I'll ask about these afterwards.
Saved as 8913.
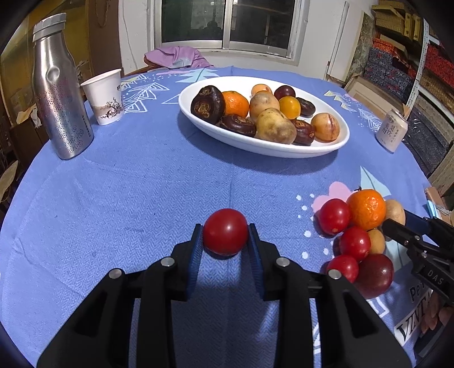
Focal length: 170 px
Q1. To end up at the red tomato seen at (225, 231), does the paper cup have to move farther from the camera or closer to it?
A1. closer

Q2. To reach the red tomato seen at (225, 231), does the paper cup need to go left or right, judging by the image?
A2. right

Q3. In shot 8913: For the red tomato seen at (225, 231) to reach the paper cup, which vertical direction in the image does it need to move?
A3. up

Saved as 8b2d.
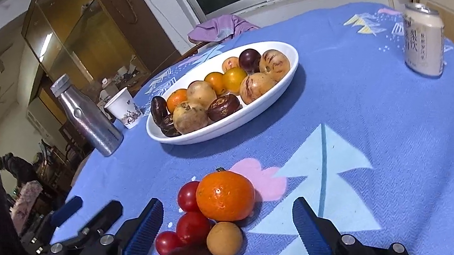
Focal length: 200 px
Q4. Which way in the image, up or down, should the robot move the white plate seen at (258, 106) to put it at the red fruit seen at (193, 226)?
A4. down

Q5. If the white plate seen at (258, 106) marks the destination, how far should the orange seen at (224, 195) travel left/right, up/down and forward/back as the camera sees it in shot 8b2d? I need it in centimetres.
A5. right 3.2; up 7.4; forward 5.8

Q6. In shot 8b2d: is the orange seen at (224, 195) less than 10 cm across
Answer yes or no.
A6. yes

